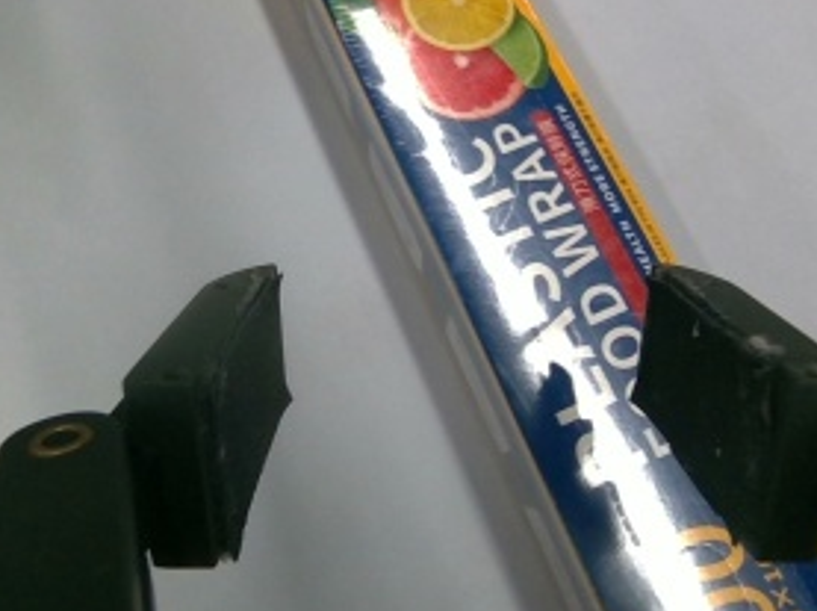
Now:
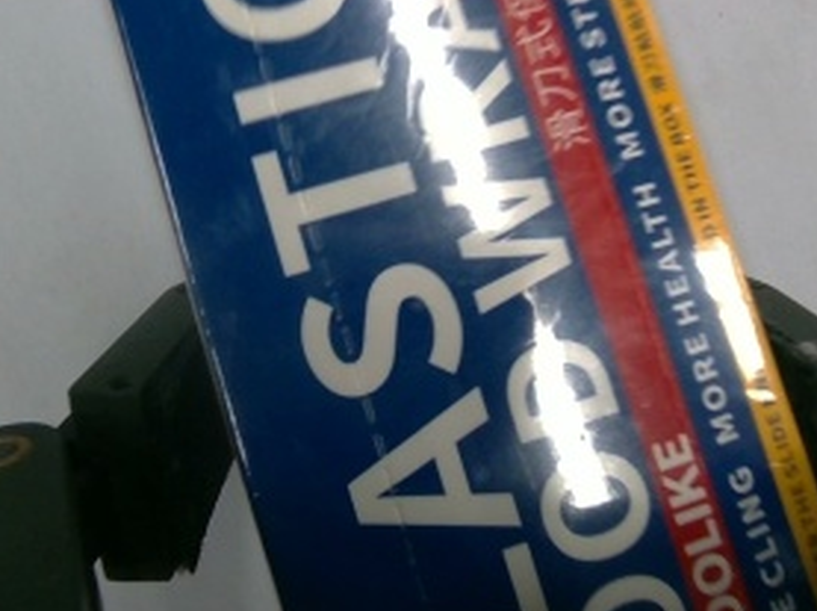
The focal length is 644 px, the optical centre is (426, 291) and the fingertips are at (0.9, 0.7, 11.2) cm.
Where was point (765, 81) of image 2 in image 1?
[701, 166]
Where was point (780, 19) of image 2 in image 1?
[704, 131]
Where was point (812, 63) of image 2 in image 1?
[728, 153]
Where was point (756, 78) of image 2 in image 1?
[696, 165]
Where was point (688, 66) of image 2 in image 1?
[653, 162]
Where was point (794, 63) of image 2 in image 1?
[718, 155]
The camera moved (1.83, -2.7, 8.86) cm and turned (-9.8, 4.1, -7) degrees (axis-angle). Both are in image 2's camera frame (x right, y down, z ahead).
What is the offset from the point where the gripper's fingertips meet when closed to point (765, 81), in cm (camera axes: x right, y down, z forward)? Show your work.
Match in image 1: (701, 166)
Lens distortion: small
Corrected for the turn = (701, 166) rotated by (9.8, -4.1, 7) degrees = (679, 85)
Disparity in x = 679 - 765 = -86 px
Pixels from centre = 679 - 426 = 253 px
Depth = (focal length · move right - pixels from centre · move ahead) / disparity = (644 · 1.83 - 253 · 8.86) / (-86) = (1178.52 - 2241.58) / (-86) = -1063.06 / (-86) = 12.4 cm
Right of the camera = (x - centre x) · depth / focal length = (765 - 426) · 12.4 / 644 = 6.5 cm
Down from the camera = (y - centre y) · depth / focal length = (81 - 291) · 12.4 / 644 = -4.0 cm
Offset = (right, down, depth) - fingertips = (6.5, -4.0, 12.4) - (0.9, 0.7, 11.2) = (5.6, -4.7, 1.2) cm
Would closing now pinch that exact spot? no
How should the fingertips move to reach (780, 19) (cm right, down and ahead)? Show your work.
Match in image 1: (704, 131)
Lens distortion: small
Corrected for the turn = (704, 131) rotated by (9.8, -4.1, 7) degrees = (689, 49)
Disparity in x = 689 - 780 = -91 px
Pixels from centre = 689 - 426 = 263 px
Depth = (focal length · move right - pixels from centre · move ahead) / disparity = (644 · 1.83 - 263 · 8.86) / (-91) = (1178.52 - 2330.18) / (-91) = -1151.66 / (-91) = 12.7 cm
Right of the camera = (x - centre x) · depth / focal length = (780 - 426) · 12.7 / 644 = 7.0 cm
Down from the camera = (y - centre y) · depth / focal length = (19 - 291) · 12.7 / 644 = -5.4 cm
Offset = (right, down, depth) - fingertips = (7.0, -5.4, 12.7) - (0.9, 0.7, 11.2) = (6.1, -6.1, 1.5) cm
Would closing now pinch that exact spot? no
